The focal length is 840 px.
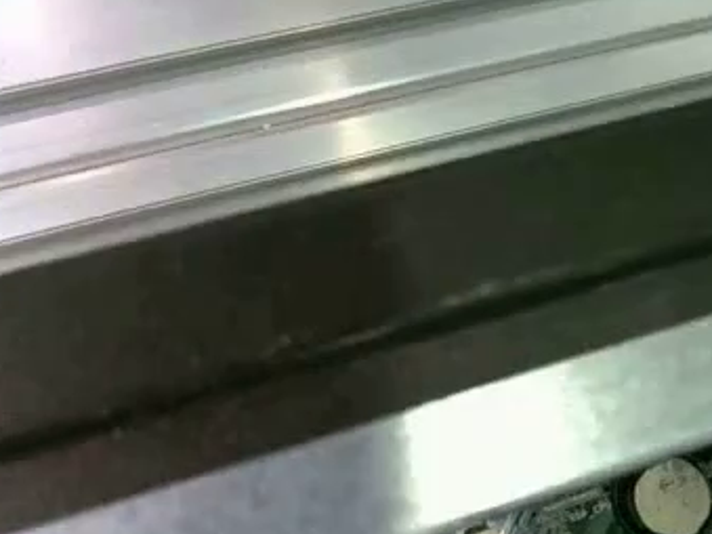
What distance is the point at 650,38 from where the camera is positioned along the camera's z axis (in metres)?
0.259

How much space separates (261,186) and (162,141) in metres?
0.028

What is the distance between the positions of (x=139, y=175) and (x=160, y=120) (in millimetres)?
16

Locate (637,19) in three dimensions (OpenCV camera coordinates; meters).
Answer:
(0.081, -0.071, 0.259)

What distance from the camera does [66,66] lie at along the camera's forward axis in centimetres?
21.5

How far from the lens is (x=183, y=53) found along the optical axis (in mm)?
224

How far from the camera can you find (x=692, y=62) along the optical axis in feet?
0.849

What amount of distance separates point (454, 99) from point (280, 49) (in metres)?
0.050

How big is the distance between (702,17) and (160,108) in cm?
16.3

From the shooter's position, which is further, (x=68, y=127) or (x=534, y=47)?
(x=534, y=47)

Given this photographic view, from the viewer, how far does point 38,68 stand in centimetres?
21.3

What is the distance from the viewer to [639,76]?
25.3 cm

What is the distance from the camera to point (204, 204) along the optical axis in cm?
21.4

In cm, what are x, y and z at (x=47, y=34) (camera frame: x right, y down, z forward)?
(-8.1, -6.1, 21.7)

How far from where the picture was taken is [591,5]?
0.843ft

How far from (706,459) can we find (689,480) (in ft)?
0.038

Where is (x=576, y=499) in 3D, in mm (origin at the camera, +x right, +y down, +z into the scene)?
(53, 56, 203)

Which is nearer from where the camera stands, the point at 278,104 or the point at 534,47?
the point at 278,104

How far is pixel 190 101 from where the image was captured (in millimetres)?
220

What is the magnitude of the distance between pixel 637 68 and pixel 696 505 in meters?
0.125
